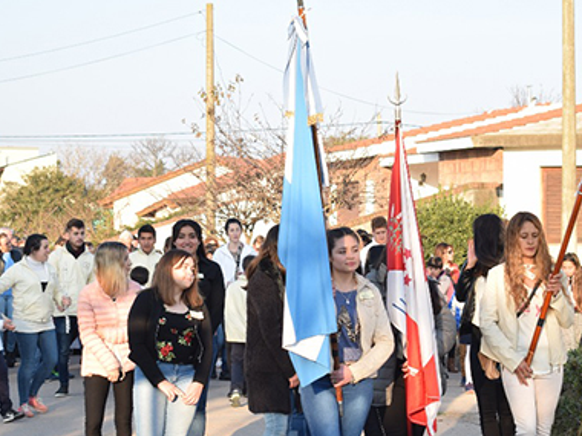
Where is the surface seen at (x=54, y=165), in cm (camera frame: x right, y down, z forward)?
(-1374, -301, 6935)

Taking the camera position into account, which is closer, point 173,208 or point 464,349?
point 464,349

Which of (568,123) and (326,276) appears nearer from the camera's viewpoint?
(326,276)

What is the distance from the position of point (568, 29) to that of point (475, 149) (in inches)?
295

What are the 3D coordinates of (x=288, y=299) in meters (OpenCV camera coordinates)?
(-0.01, 0.50, 7.31)

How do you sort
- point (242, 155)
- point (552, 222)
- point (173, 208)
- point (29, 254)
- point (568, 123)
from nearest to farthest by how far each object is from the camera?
point (29, 254) < point (568, 123) < point (552, 222) < point (242, 155) < point (173, 208)

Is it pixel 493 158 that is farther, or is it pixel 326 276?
pixel 493 158

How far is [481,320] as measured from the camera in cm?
785

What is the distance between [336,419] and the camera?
718 cm

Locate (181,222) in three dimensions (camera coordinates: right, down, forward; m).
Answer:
(-0.92, 0.04, 10.03)

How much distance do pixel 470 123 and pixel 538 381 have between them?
26.4 m

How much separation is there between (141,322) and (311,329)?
1.54 m

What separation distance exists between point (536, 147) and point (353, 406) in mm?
18061

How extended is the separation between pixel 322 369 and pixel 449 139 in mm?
19277

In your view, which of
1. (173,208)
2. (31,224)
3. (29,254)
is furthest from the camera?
(31,224)

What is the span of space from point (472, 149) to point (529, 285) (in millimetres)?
18344

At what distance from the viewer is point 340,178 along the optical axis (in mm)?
30489

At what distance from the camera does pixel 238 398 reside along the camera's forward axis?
14.0 metres

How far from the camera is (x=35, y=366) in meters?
13.7

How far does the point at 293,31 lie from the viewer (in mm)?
7849

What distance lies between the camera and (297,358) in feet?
23.5

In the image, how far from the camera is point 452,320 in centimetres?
1134

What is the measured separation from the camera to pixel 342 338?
7.37 meters
